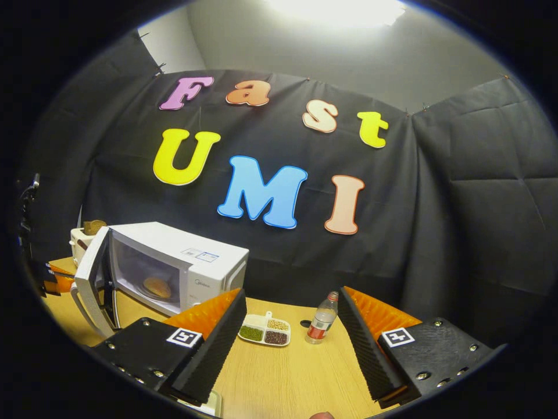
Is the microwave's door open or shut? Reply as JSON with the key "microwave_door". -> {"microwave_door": "open"}
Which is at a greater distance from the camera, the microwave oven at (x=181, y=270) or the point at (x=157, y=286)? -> point at (x=157, y=286)
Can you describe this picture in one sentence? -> A two-jawed gripper with orange and black fingers reaches over a wooden table holding a white microwave, a divided tray of small foods and a plastic bottle, in front of a black curtain with colourful letters on it.
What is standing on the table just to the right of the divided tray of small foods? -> A clear bottle
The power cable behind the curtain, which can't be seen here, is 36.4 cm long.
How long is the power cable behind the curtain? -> 36.4 cm
